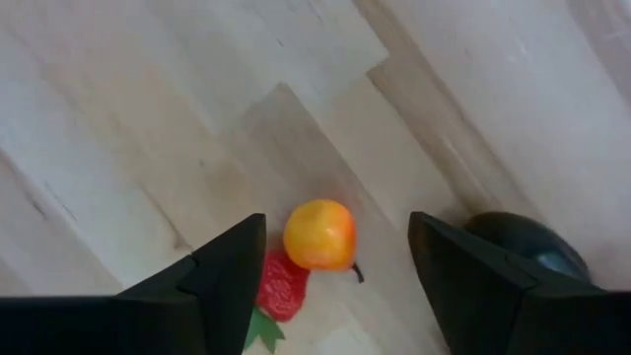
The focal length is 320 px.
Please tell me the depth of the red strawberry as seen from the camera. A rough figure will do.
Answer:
5 inches
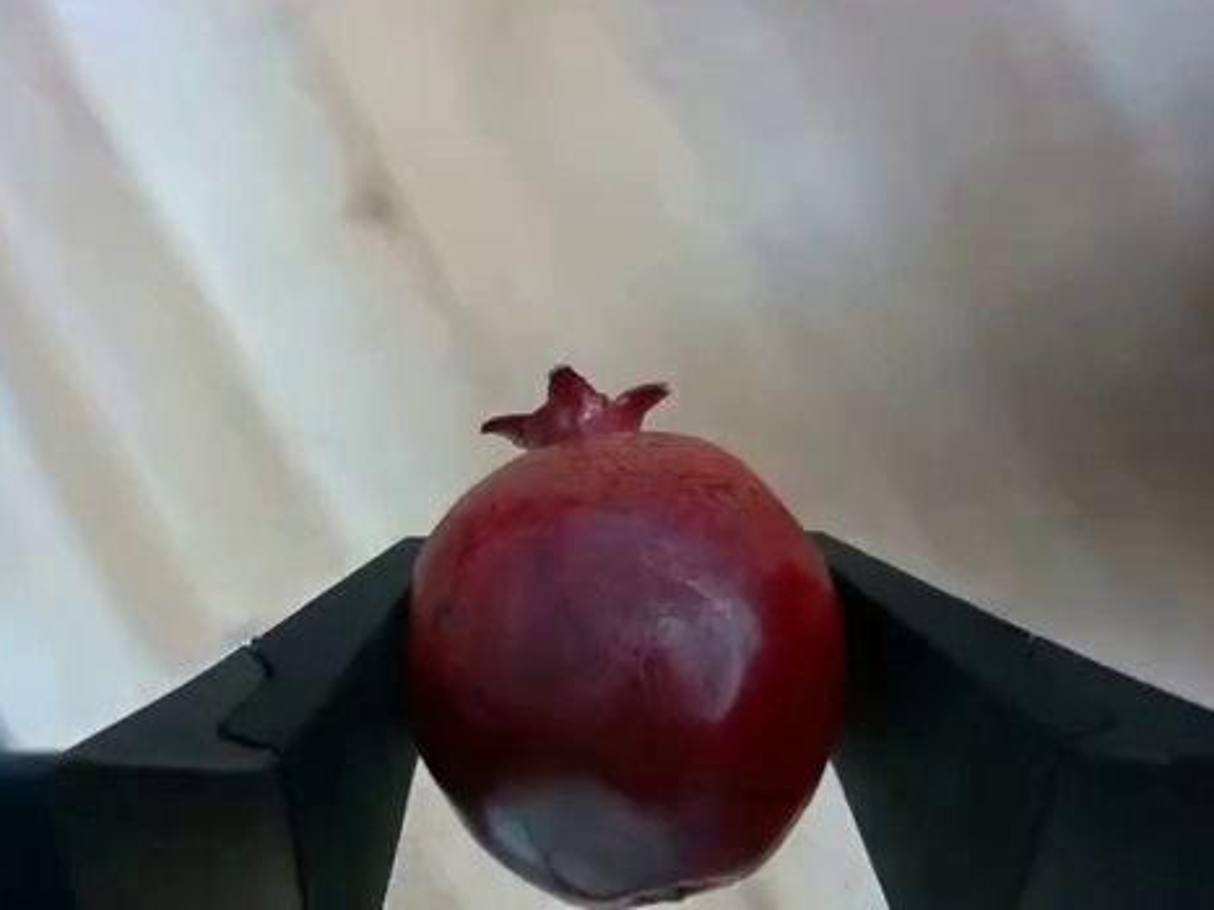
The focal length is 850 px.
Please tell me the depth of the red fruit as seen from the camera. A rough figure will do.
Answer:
3 inches
